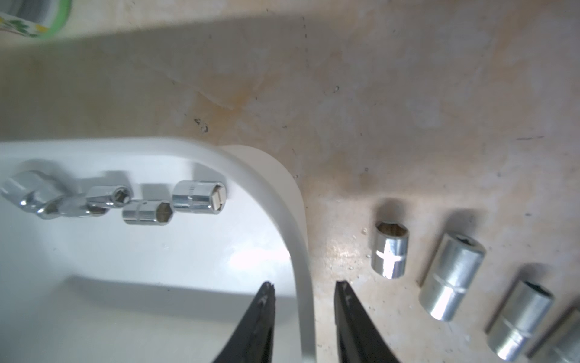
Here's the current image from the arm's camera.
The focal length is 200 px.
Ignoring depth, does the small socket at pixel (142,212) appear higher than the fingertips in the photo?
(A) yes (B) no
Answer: A
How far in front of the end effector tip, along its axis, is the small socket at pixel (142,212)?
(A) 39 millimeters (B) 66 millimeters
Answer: A
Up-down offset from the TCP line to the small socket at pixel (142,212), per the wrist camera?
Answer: 15 millimeters up
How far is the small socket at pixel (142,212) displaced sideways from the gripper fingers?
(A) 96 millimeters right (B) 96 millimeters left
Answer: B
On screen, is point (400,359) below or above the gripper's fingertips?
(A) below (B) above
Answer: A
